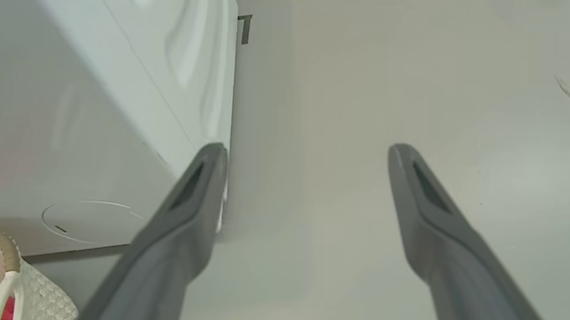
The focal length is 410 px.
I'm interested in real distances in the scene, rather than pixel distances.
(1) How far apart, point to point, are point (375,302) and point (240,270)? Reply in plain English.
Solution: It's about 0.140 metres.
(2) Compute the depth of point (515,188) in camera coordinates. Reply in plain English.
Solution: The camera is 0.429 metres from point (515,188).
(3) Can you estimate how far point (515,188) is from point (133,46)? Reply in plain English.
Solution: I'd say 0.393 metres.
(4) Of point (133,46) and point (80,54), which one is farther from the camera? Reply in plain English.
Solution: That's point (133,46).
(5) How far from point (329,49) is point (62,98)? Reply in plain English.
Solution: Best guess: 0.424 metres.
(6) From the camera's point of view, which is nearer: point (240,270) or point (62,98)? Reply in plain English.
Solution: Point (62,98), I think.
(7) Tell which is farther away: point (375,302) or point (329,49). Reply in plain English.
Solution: Point (329,49) lies farther out.
